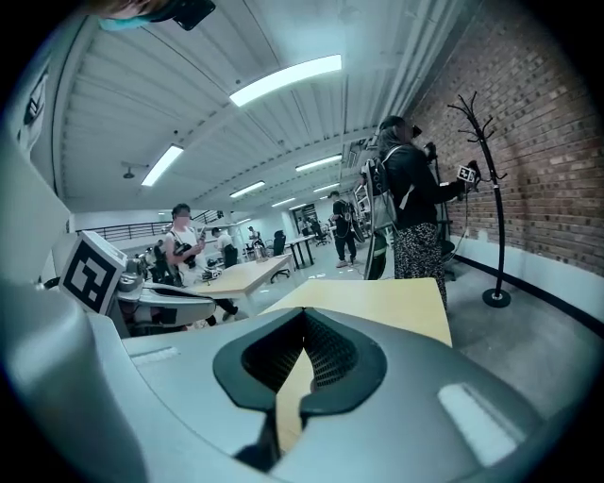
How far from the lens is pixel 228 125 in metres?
1.747

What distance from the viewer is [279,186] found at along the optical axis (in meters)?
4.636

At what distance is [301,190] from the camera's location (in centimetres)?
482.1

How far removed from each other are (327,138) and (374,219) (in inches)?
123.07

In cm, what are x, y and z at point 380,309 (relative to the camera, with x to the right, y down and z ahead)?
(22.9, 21.6, 36.7)

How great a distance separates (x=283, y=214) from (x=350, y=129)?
10.973 ft

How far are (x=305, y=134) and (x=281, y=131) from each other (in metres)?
0.551

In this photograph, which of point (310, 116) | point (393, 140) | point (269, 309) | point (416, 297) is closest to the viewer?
point (416, 297)

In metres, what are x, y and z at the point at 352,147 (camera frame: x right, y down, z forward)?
(1.329, -2.471, 3.415)

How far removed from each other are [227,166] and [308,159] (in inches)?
85.23

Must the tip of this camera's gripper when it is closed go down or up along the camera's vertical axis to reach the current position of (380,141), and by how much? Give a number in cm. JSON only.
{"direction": "up", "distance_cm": 62.9}

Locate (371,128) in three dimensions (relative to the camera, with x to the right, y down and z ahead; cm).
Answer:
(158.3, -256.4, 268.0)

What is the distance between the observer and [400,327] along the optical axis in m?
0.274

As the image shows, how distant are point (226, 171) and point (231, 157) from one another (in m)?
0.582

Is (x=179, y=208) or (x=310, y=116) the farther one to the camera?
(x=310, y=116)

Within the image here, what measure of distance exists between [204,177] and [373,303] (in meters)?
4.022

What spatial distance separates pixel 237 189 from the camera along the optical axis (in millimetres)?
3975

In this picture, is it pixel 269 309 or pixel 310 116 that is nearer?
pixel 269 309

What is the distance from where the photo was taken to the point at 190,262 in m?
1.316

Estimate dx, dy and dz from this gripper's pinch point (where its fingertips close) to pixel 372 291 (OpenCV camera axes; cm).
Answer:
(26.3, 14.8, 37.9)

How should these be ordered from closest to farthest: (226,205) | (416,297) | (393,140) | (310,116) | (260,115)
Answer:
(416,297) → (393,140) → (260,115) → (310,116) → (226,205)

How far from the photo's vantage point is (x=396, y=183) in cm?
63.2

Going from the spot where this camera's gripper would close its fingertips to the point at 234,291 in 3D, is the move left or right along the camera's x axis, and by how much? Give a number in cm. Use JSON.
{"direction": "left", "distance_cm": 45.2}

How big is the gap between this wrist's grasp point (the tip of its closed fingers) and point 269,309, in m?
0.514

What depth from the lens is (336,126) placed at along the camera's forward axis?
252.2 centimetres

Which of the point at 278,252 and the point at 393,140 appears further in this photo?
the point at 278,252

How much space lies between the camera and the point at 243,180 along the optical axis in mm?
3521
